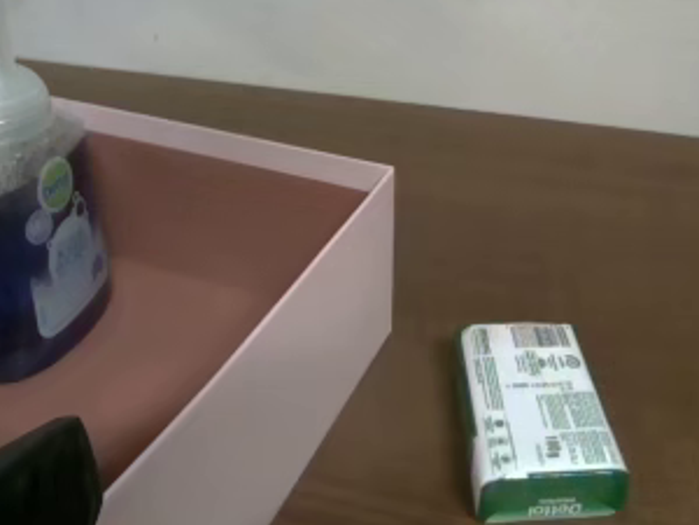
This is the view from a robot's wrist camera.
[request] gripper aperture needed for the green-and-white carton at (546, 456)?
[reply] about 5.3 centimetres
